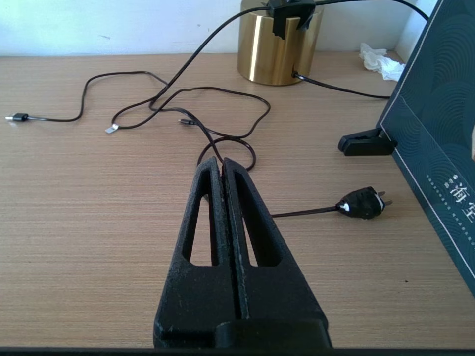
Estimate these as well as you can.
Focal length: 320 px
From the image, the width of the black plug at (362, 204) is estimated at 33 mm.
Between the connector at (19, 116) and the black plug at (362, 204), the one that lies farther from the camera is the connector.
